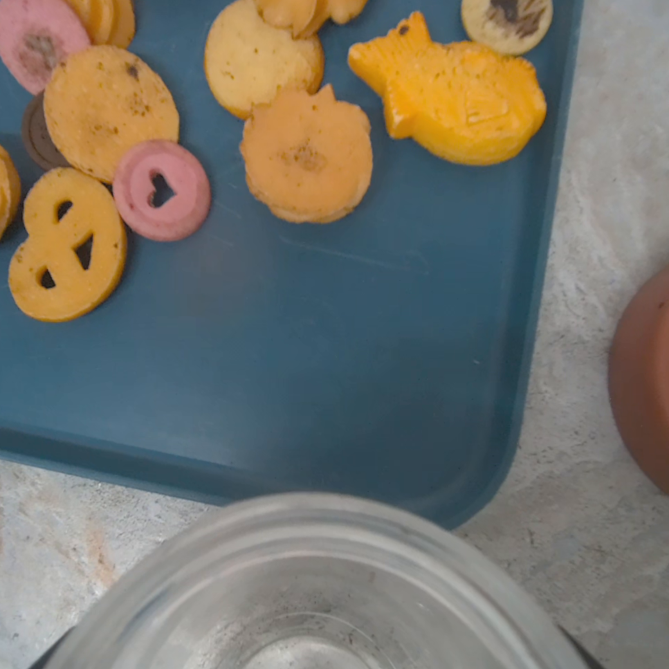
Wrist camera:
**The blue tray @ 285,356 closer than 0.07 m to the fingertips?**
no

